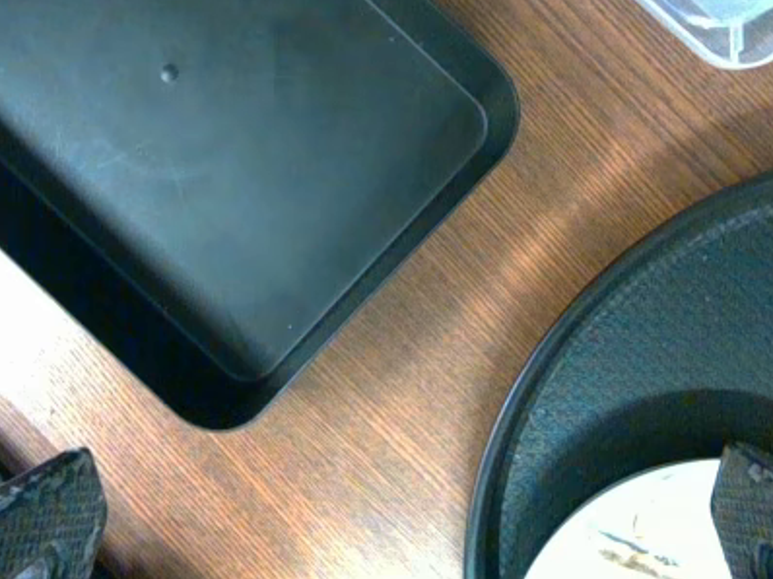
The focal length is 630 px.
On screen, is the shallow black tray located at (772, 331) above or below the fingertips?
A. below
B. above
B

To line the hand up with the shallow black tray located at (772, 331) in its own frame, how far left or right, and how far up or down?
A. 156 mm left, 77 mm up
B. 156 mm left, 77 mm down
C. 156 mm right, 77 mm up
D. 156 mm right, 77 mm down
D

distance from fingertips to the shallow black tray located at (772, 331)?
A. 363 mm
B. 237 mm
B

